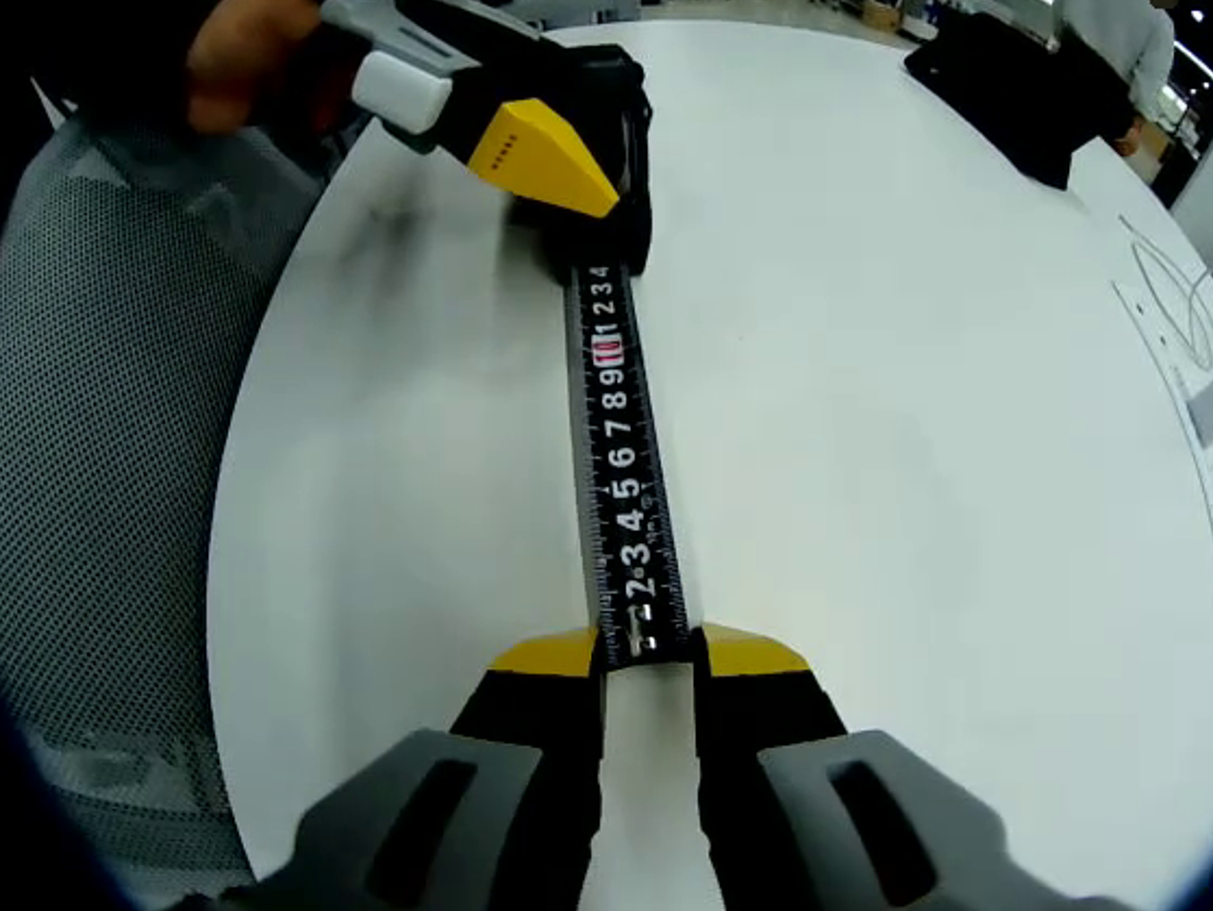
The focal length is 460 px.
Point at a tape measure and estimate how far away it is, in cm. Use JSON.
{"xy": [624, 509], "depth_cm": 12.7}
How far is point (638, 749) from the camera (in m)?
0.11
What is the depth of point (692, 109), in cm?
26.5
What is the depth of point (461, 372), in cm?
16.9
